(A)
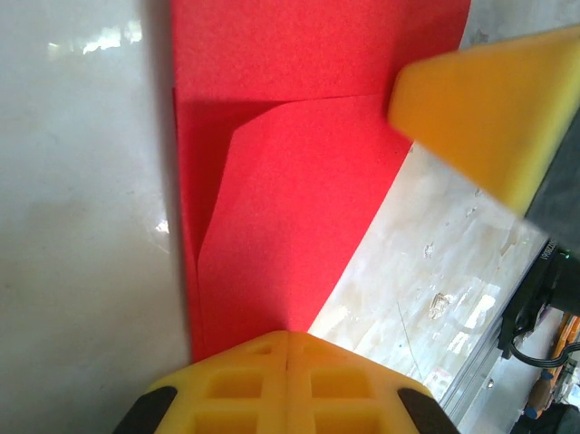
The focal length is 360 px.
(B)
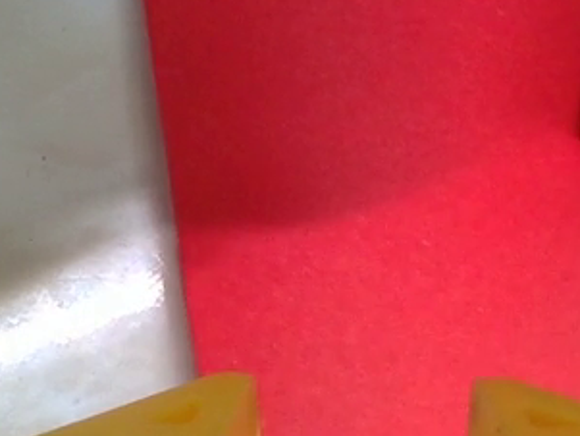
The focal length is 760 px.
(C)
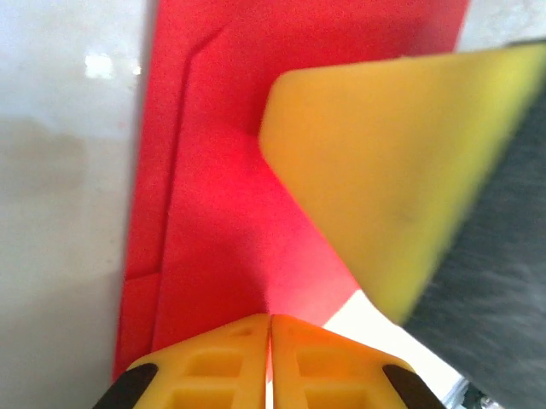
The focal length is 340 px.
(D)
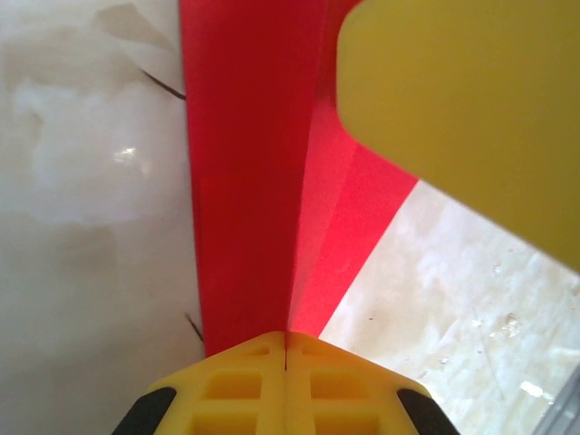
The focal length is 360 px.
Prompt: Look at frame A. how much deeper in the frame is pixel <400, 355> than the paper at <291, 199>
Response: ~7.7 cm

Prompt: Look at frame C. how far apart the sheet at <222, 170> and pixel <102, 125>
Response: ~2.3 cm

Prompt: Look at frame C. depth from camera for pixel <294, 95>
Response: ~5.5 cm

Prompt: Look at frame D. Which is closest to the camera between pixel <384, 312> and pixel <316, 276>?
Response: pixel <316, 276>

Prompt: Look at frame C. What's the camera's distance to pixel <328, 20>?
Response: ~6.9 cm

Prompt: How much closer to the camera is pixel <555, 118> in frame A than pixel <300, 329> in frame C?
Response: 2.0 cm

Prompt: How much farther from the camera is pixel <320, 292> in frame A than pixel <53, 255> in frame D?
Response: 2.4 cm

